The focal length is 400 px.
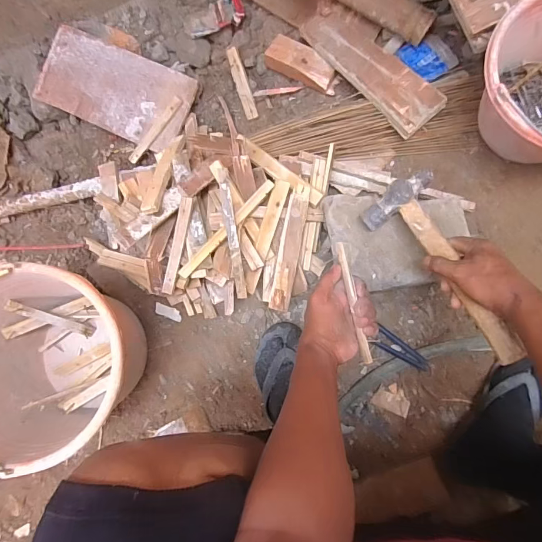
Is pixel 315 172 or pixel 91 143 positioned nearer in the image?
pixel 315 172

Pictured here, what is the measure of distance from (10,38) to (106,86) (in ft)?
0.81

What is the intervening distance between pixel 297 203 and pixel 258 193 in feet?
0.22

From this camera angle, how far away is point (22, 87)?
86.6cm

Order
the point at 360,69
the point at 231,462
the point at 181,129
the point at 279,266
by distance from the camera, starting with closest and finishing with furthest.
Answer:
1. the point at 231,462
2. the point at 279,266
3. the point at 360,69
4. the point at 181,129

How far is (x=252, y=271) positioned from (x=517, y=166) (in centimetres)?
49.5

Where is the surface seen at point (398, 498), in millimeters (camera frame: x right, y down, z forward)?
(222, 395, 691)

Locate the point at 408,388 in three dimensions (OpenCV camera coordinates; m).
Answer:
(0.247, 0.212, 0.716)

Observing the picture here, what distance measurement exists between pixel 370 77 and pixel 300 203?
0.28 m

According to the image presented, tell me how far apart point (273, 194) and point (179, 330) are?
1.016 feet

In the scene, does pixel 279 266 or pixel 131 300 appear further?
pixel 131 300

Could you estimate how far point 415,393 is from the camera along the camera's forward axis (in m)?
0.71

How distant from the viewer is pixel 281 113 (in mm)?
805

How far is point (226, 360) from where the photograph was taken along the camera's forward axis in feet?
2.47

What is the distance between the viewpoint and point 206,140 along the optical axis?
66.5 centimetres

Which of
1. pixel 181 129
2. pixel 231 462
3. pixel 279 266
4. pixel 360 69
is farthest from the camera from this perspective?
pixel 181 129

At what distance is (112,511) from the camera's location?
0.28 metres

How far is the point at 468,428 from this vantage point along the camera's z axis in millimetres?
688

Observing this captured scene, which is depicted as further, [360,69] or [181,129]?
[181,129]

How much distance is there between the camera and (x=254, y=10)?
82.6 centimetres

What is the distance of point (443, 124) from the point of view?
720 mm

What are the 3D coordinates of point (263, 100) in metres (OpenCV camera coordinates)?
(-0.016, -0.345, 0.808)

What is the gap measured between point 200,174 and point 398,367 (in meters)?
0.49
